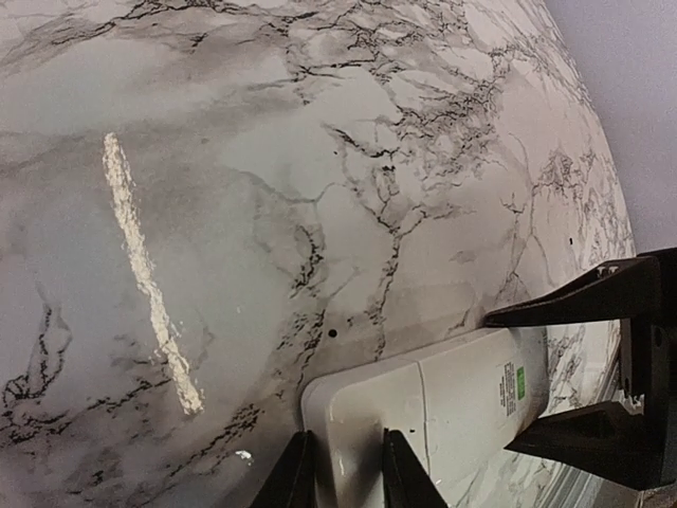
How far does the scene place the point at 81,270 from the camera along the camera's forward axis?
71mm

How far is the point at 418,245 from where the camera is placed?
0.454 feet

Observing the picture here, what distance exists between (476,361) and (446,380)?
0.019 m

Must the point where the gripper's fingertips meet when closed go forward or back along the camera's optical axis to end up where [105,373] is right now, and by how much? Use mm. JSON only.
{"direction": "back", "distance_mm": 22}

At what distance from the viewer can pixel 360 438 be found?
0.295 feet

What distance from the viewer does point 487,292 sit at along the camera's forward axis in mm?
162

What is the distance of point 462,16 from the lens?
21.0cm

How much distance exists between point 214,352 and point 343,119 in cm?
9.2

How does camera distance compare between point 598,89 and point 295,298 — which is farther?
point 598,89

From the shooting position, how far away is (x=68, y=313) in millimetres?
67

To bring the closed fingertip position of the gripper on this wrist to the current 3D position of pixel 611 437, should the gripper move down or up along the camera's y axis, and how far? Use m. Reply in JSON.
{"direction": "down", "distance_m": 0.026}

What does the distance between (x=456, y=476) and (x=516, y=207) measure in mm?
153

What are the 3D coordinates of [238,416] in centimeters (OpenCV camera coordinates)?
(-2.9, 4.2, 8.9)

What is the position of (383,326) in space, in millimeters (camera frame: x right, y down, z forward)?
(13, 22, 122)

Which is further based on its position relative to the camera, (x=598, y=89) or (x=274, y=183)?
(x=598, y=89)

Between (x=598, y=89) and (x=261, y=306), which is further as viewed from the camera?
(x=598, y=89)

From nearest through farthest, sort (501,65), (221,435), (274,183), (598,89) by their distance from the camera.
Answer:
(221,435) < (274,183) < (501,65) < (598,89)

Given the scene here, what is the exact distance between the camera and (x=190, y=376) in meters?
0.083

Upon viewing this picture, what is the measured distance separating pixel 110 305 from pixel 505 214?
0.188m

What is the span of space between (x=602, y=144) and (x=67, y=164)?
0.604m

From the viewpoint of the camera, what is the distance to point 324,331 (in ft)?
0.356

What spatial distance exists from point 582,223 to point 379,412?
0.288m

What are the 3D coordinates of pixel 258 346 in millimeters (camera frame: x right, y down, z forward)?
(-24, 24, 96)

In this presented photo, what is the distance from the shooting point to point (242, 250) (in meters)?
0.097

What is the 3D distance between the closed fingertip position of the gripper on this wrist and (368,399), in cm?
1.6

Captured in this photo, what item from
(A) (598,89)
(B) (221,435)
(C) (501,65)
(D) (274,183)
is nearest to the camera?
(B) (221,435)

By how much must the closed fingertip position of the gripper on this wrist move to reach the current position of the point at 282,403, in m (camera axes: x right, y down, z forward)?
(-0.019, -0.012, 0.004)
